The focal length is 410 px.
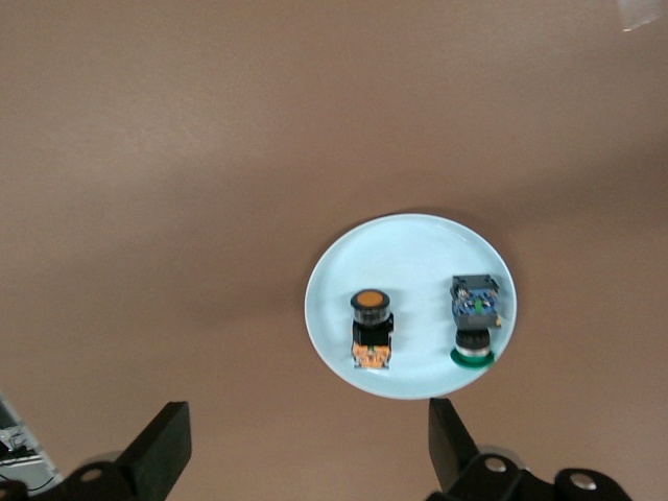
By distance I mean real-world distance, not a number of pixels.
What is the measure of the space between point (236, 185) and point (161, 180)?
0.067m

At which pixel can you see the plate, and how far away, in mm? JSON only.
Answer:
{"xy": [418, 262], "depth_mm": 353}

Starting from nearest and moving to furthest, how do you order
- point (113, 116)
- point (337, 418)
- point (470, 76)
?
point (470, 76) → point (113, 116) → point (337, 418)

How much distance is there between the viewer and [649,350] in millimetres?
365

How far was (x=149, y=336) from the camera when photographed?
16.18 inches

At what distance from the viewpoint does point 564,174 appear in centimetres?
31.6

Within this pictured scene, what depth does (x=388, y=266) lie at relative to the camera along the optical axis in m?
0.357

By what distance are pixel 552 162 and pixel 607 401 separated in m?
0.246

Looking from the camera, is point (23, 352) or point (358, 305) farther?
point (23, 352)

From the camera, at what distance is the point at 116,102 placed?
1.073 feet

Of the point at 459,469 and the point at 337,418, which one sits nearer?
the point at 459,469

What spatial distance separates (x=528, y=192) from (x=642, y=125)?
0.090 m

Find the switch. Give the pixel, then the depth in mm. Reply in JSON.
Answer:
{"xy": [372, 329], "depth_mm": 350}

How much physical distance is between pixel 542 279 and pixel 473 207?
3.60 inches

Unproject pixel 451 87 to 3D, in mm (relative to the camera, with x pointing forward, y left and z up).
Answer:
(300, -85, 125)

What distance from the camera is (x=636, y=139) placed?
302mm

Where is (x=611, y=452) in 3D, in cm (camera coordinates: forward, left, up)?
(41.2, -28.1, -20.3)

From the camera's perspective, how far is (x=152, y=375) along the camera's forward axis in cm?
42.9

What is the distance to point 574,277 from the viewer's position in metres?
0.347
